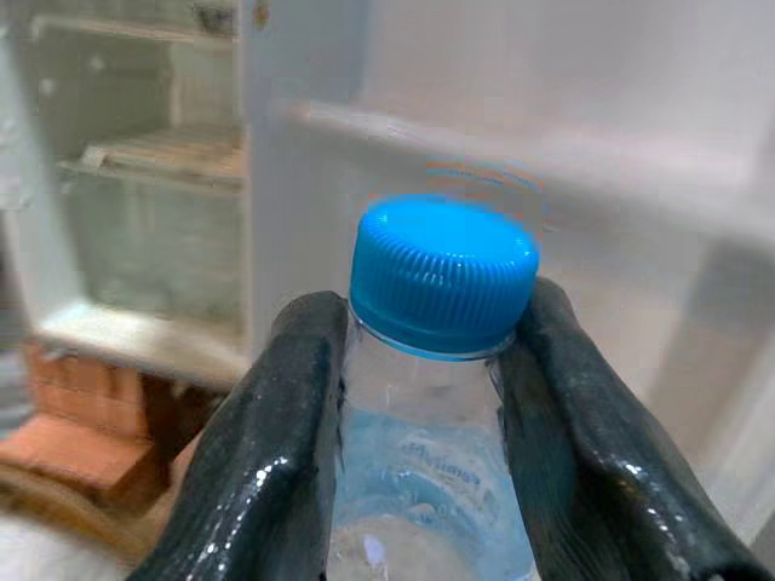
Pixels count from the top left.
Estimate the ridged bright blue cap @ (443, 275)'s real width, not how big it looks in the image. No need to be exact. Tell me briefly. About 3 cm.
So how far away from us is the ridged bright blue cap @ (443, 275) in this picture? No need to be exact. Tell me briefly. The ridged bright blue cap @ (443, 275) sits about 7 cm away.
